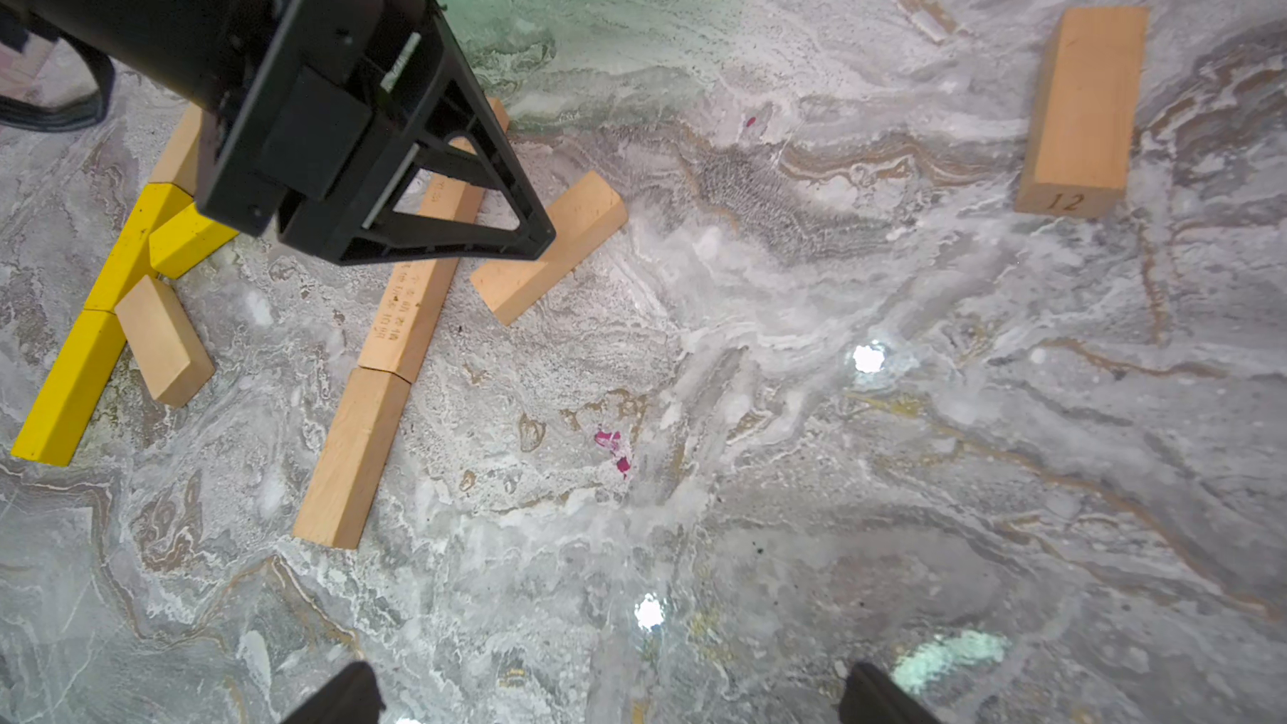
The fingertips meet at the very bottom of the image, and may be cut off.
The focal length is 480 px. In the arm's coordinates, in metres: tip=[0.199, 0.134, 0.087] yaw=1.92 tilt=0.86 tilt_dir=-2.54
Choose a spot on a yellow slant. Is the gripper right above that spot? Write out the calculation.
Yellow slant: pixel (65, 404)
Where the gripper would land: (669, 659)
Error right in the image ≈ -0.356 m
Error up in the image ≈ 0.119 m
Image right, in the arm's axes = (cos(yaw), sin(yaw)) = (cos(1.92), sin(1.92)) = (-0.342, 0.940)
Image up, in the arm's axes = (-sin(yaw), cos(yaw)) = (-0.940, -0.342)
Move = error right × image right + error up × image up = -0.356 × (-0.342, 0.940) + 0.119 × (-0.940, -0.342) = (0.010, -0.375) m
Goal = tip + move = (0.199, 0.134) + (0.010, -0.375) = (0.209, -0.241) m
Length of the move = √(0.010² + (-0.375)²) = 0.375 m
Lined up (within 0.02 m)? 0.375 ≥ 0.02, so no
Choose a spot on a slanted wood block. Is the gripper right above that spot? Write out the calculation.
Slanted wood block: pixel (586, 215)
Where the gripper would land: (669, 659)
Error right in the image ≈ -0.029 m
Error up in the image ≈ 0.170 m
Image right, in the arm's axes = (cos(yaw), sin(yaw)) = (cos(1.92), sin(1.92)) = (-0.342, 0.940)
Image up, in the arm's axes = (-sin(yaw), cos(yaw)) = (-0.940, -0.342)
Move = error right × image right + error up × image up = -0.029 × (-0.342, 0.940) + 0.170 × (-0.940, -0.342) = (-0.150, -0.085) m
Goal = tip + move = (0.199, 0.134) + (-0.150, -0.085) = (0.049, 0.049) m
Length of the move = √((-0.150)² + (-0.085)²) = 0.172 m
Lined up (within 0.02 m)? 0.172 ≥ 0.02, so no
